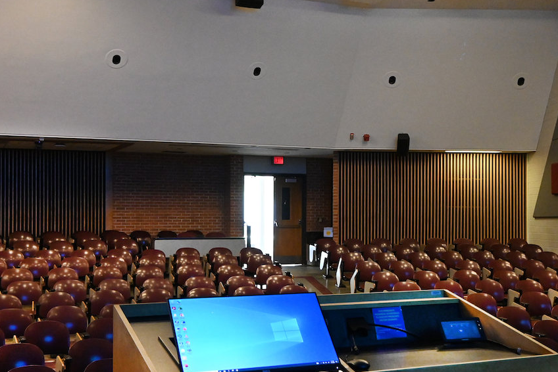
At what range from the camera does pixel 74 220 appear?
51.0ft

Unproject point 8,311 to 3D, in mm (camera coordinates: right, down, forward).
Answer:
(-2860, 1338, 7691)

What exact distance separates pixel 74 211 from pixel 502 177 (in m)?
9.38

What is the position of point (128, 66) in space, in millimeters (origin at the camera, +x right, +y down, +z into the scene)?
(-2528, -2033, 12240)

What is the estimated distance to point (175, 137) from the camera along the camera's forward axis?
1324 cm

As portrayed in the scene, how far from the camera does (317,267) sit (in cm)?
1499

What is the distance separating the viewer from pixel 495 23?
13.4 m

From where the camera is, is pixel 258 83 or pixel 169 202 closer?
pixel 258 83

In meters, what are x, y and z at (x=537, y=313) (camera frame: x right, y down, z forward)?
(3.51, 1.73, 9.26)

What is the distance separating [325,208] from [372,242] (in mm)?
2862

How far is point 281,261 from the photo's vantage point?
16.4m

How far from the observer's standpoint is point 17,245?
13.3 meters

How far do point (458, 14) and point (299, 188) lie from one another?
217 inches

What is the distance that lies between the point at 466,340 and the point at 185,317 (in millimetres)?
1285

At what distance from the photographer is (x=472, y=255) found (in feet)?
41.8

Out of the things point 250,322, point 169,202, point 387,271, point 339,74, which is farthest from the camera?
point 169,202

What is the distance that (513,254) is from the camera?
12.6 m

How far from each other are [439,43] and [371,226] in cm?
418

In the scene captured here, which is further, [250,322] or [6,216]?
[6,216]

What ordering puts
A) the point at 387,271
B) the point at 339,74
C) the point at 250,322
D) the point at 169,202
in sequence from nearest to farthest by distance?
the point at 250,322 → the point at 387,271 → the point at 339,74 → the point at 169,202

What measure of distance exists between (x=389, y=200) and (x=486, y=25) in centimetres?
422

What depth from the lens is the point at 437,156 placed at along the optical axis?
607 inches

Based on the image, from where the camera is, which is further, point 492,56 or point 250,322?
point 492,56
